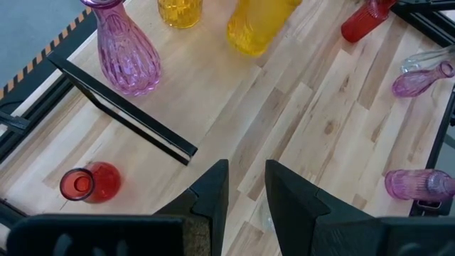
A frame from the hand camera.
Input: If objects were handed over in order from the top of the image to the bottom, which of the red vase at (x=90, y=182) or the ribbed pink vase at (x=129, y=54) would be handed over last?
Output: The red vase
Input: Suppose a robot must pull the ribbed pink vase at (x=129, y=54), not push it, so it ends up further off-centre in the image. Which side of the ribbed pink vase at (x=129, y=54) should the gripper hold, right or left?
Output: Left
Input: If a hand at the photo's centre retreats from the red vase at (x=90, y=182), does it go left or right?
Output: Right
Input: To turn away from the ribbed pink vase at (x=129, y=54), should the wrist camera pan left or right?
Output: Right
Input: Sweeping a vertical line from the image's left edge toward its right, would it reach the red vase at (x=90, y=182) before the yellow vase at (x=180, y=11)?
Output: Yes
